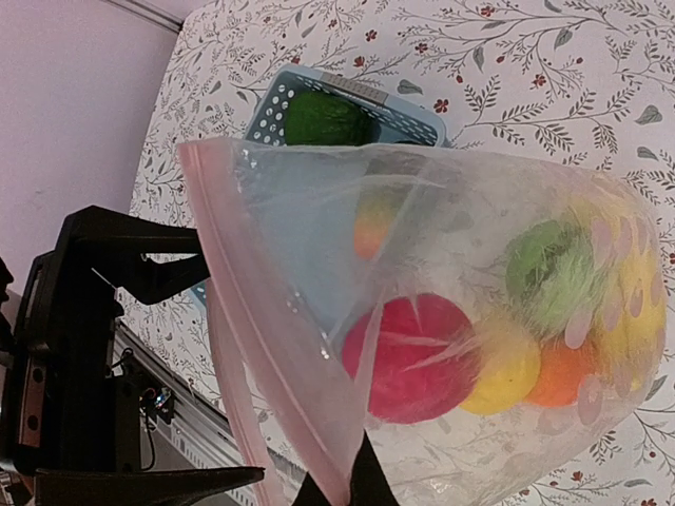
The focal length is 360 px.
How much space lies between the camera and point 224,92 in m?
0.528

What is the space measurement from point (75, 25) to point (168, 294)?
2.389 ft

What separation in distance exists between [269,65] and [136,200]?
40.4 cm

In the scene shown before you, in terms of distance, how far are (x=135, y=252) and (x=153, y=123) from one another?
2.098 ft

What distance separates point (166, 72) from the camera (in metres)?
0.646

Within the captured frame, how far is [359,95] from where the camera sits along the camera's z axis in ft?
0.992

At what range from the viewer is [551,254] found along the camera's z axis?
24.8 centimetres

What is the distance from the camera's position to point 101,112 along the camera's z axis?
0.609m

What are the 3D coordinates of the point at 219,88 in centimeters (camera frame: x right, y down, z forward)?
(-19.9, -27.2, 53.6)

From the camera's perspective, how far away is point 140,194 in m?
0.651

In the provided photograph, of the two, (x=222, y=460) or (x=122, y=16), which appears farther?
(x=122, y=16)

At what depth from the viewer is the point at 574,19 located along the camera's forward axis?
0.265 m

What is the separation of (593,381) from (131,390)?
325mm

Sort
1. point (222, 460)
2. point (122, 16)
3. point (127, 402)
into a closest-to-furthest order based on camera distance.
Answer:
point (127, 402)
point (222, 460)
point (122, 16)

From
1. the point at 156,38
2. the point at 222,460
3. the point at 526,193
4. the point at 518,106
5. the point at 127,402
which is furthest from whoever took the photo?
the point at 156,38

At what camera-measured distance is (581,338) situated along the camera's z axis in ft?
0.757

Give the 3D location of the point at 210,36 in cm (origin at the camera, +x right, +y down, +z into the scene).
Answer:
(-24.4, -40.7, 56.9)

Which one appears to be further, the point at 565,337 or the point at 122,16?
the point at 122,16

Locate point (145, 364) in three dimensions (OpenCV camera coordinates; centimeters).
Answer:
(-38.3, 22.3, 61.6)

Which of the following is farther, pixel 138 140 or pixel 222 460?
pixel 138 140

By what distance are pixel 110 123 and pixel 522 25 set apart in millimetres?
767

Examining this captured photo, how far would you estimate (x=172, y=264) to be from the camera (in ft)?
0.567

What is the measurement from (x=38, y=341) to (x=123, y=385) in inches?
2.07
